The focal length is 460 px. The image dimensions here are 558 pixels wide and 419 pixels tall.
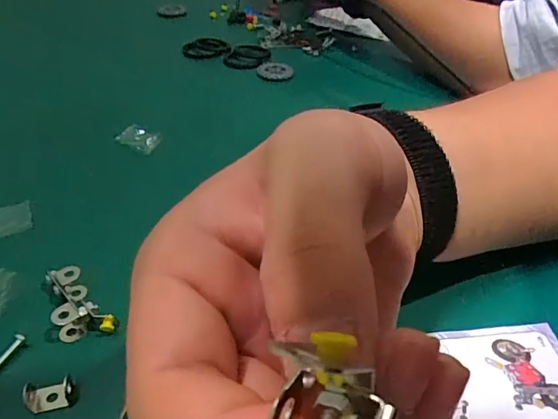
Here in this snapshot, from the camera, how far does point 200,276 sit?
10.9 cm

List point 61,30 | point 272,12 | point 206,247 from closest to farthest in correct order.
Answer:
point 206,247 < point 272,12 < point 61,30

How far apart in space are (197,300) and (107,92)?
647 millimetres

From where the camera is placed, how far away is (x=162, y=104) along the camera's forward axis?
687mm

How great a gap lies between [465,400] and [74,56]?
64.2cm

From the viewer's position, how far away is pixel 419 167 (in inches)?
6.99

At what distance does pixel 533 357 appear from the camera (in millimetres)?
205

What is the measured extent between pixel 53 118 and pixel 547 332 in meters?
0.64

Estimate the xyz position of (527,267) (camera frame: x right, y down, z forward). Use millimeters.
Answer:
(140, 33, 250)

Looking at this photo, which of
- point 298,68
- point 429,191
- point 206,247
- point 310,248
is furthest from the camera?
point 298,68

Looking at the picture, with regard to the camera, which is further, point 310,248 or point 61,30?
point 61,30

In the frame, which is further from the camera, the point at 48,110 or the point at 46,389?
the point at 48,110

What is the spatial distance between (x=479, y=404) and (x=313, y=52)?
1.247ft

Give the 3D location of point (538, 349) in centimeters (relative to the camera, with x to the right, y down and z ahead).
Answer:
(12.2, 6.6, 20.8)

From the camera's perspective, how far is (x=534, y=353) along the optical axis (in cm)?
20.6

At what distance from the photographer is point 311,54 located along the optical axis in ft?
1.55

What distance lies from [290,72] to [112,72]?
1.117ft

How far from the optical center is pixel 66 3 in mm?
605

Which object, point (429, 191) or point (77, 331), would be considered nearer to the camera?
point (429, 191)

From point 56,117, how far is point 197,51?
0.979 feet

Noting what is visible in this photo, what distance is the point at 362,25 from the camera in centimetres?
53.3

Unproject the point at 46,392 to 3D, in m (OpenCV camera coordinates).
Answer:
(-0.094, 0.074, 0.192)

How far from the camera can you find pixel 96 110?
69.4cm
